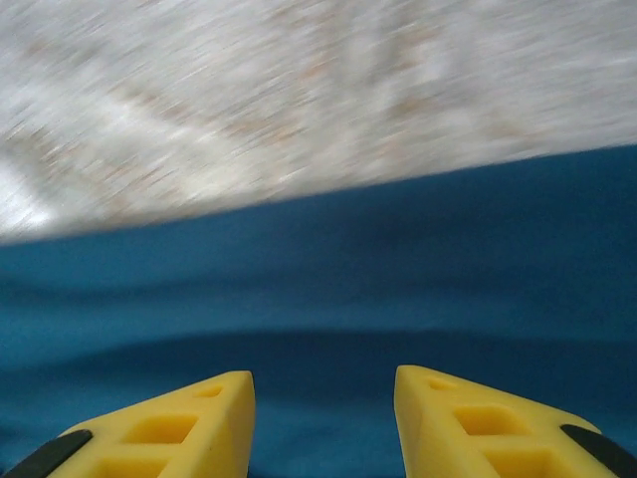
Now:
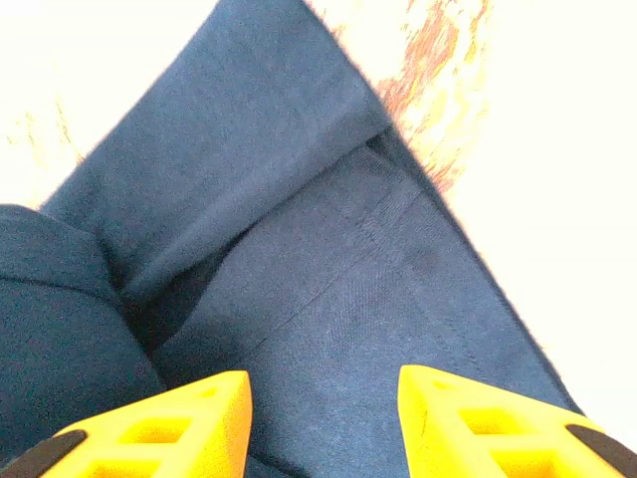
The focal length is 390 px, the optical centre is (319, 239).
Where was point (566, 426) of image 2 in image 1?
on the gripper
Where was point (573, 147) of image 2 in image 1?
out of view
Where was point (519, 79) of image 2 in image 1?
out of view
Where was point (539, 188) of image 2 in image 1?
out of view
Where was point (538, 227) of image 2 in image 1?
out of view
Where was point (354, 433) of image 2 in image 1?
out of view
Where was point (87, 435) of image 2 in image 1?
on the gripper
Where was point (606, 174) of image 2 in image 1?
out of view
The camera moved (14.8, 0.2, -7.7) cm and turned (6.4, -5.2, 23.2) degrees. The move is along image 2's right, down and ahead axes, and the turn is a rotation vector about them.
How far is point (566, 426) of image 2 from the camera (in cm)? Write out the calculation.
In image 1: it moves with the camera, so can't triangulate
Depth ≈ 6.2 cm
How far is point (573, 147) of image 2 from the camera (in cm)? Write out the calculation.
In image 1: out of view, so can't triangulate
Depth ≈ 13.0 cm
